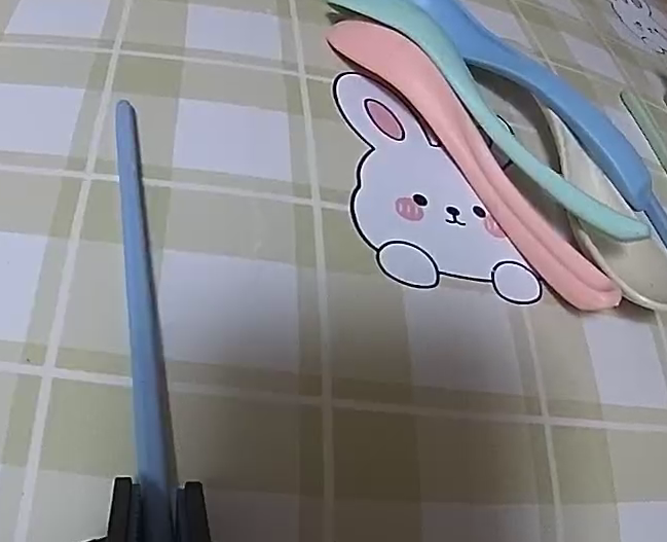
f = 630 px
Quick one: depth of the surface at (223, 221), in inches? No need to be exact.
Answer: 7 inches
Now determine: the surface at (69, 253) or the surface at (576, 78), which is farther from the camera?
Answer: the surface at (576, 78)
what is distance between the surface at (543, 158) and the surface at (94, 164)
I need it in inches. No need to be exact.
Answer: 7 inches
